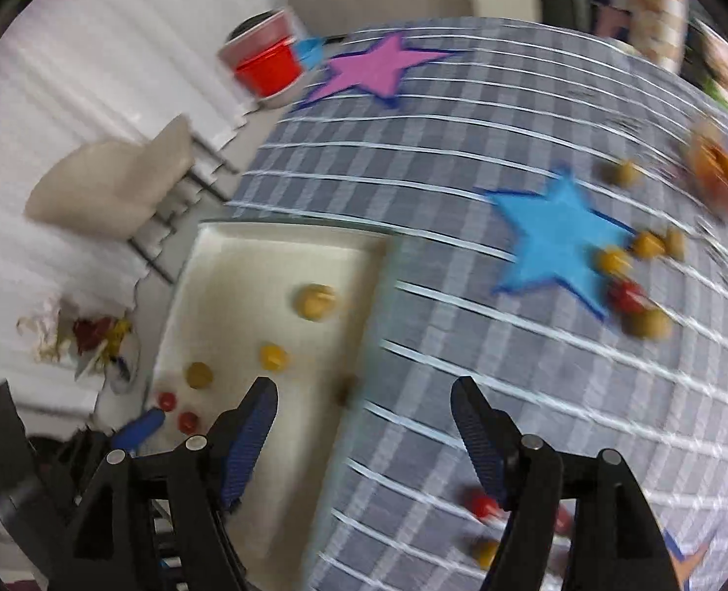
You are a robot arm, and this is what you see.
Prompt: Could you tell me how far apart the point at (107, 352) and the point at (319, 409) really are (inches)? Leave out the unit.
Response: 62.3

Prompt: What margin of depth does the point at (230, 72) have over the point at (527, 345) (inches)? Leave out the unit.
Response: 39.8

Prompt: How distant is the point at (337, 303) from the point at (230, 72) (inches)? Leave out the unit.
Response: 66.8

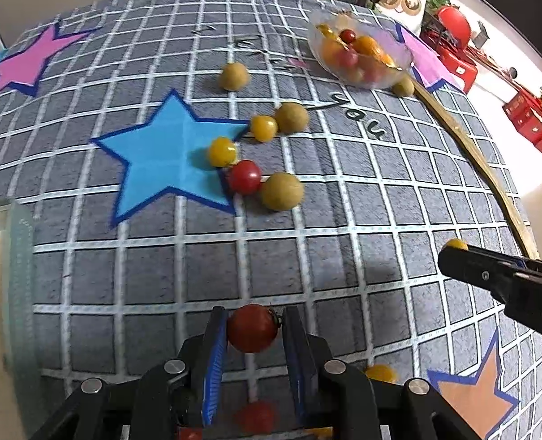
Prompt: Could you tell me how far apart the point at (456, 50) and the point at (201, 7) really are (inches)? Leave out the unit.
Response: 61.9

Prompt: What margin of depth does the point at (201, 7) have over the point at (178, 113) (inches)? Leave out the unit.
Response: 4.0

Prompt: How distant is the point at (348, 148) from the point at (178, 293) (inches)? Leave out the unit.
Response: 6.9

